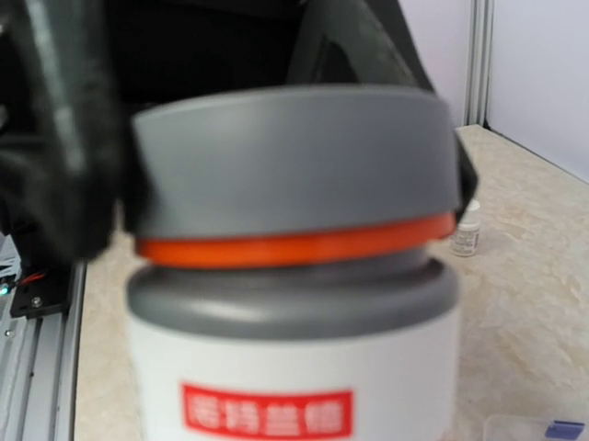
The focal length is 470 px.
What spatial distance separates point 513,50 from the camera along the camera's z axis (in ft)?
2.536

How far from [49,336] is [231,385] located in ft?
1.550

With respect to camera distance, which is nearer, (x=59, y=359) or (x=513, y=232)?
(x=59, y=359)

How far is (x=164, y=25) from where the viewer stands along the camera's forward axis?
0.371 feet

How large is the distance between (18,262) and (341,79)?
59.6 cm

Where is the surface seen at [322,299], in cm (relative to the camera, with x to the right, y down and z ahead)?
(0.4, 0.9, 5.2)

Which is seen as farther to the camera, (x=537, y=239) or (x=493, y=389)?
(x=537, y=239)

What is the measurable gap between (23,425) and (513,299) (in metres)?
0.472

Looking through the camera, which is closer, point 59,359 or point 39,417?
point 39,417

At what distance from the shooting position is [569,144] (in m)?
0.699

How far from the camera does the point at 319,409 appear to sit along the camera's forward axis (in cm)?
5.0

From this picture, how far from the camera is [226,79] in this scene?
0.429 ft

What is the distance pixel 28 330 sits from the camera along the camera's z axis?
454 mm

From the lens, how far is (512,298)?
0.443 meters

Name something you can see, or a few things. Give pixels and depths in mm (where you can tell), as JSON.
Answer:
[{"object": "orange ring", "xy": [294, 245]}, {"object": "small white dropper bottle", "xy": [467, 231], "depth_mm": 492}]

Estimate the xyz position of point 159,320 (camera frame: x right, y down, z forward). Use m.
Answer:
(-0.016, 0.012, 0.057)

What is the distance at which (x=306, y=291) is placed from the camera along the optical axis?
0.173ft
